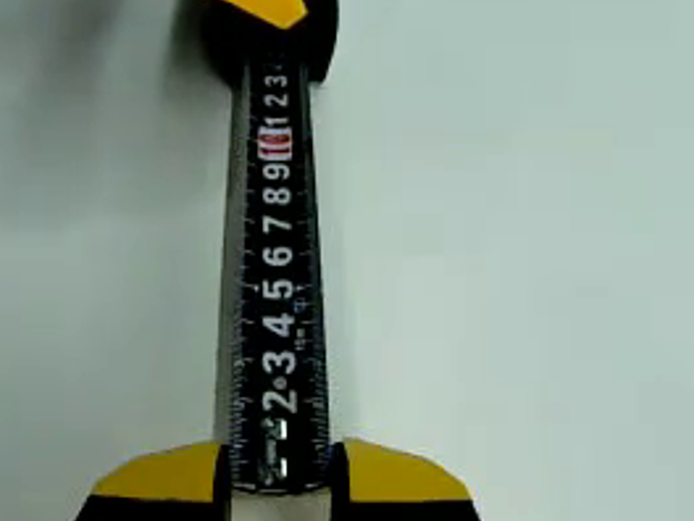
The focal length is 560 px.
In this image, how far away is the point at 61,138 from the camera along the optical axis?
183 millimetres

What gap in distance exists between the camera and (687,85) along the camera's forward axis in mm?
223

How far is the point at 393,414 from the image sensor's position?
0.484 feet

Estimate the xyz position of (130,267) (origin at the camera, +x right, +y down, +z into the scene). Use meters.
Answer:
(-0.066, 0.003, 0.161)

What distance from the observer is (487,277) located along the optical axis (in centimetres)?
16.9

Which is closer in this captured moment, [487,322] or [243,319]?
[243,319]

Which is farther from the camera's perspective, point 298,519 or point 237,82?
point 237,82

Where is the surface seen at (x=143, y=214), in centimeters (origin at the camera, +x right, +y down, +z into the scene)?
(-6.5, -1.4, 17.0)

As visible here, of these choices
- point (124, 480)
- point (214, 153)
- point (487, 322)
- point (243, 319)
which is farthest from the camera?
point (214, 153)

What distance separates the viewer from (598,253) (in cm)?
17.6

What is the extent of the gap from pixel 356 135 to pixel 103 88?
102mm

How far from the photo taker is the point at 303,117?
16.9 cm

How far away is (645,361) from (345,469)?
0.366ft

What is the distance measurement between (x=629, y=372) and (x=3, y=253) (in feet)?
0.667

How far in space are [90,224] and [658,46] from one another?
270mm

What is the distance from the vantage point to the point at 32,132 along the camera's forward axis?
0.603 feet

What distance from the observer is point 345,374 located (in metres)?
0.152
